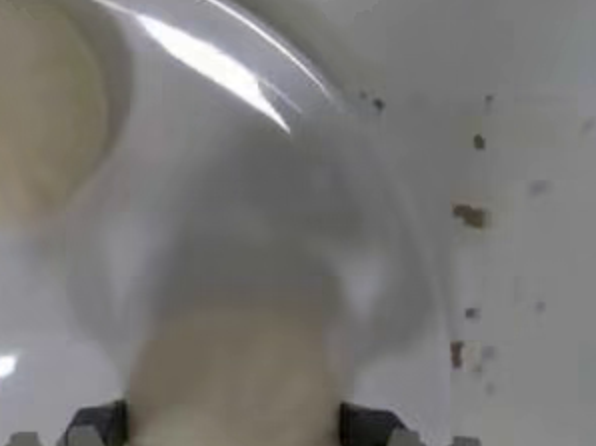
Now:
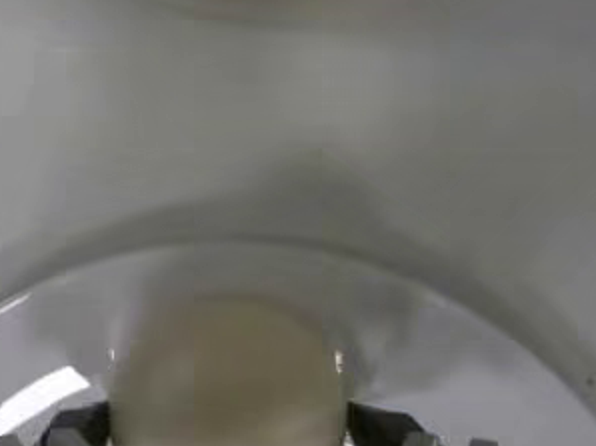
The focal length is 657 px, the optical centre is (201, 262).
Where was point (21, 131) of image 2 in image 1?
out of view
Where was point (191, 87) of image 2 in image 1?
out of view
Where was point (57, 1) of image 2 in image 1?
out of view
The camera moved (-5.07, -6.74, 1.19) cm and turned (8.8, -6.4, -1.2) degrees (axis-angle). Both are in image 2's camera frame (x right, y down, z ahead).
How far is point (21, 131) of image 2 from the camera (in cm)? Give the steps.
In image 1: out of view, so can't triangulate
Depth by eye ≈ 25.6 cm
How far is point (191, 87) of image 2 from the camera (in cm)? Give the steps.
In image 1: out of view, so can't triangulate
Depth by eye ≈ 25.4 cm
